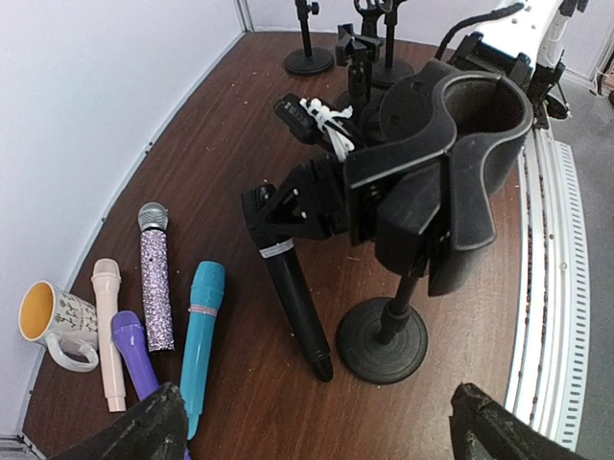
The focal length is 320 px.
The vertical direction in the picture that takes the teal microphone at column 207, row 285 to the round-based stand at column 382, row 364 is down.
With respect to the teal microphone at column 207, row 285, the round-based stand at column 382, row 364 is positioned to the right in the frame.
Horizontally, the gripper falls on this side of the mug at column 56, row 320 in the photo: right
